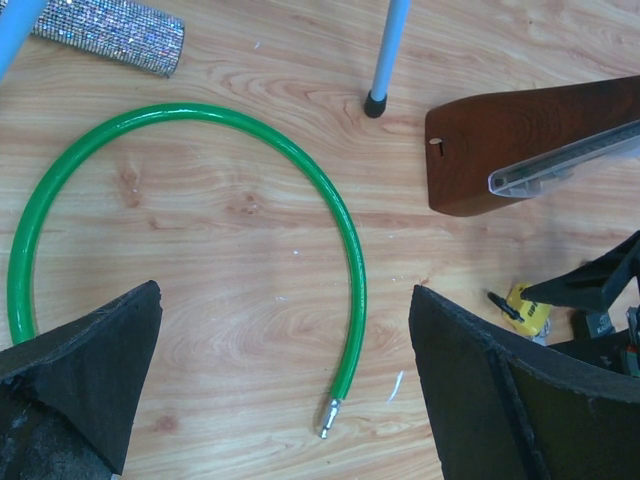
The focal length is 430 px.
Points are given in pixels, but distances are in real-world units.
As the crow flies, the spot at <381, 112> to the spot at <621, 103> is 18.0 cm.
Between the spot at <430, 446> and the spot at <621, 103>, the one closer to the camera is the spot at <621, 103>.
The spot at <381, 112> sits 40.7 cm from the camera.
